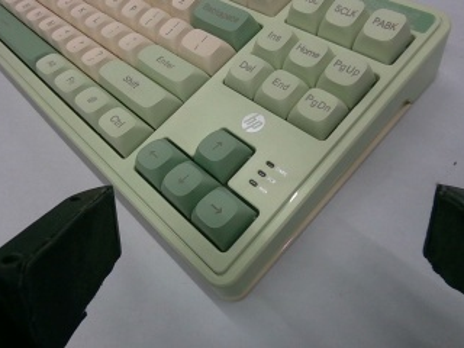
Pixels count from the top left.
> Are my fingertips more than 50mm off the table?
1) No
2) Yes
1) No
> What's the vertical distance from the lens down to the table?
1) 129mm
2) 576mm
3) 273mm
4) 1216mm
1) 129mm
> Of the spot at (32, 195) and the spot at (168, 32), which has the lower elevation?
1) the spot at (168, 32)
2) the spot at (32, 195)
2) the spot at (32, 195)
